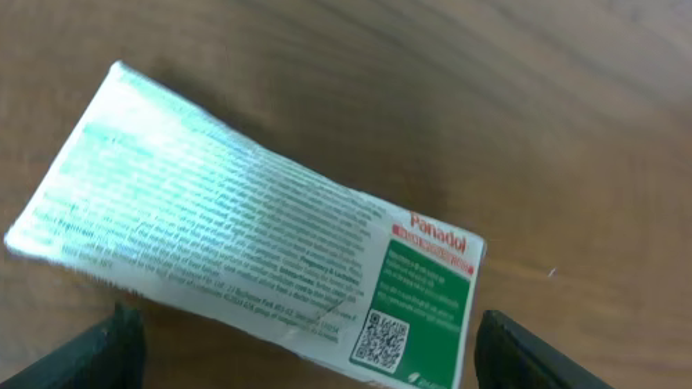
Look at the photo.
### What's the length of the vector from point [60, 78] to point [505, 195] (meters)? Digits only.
0.171

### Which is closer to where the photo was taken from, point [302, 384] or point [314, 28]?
point [302, 384]

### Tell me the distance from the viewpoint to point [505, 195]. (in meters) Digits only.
0.195

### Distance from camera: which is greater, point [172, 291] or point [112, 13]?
point [112, 13]

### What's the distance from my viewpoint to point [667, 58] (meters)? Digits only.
0.281

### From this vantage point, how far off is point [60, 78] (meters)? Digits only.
0.128

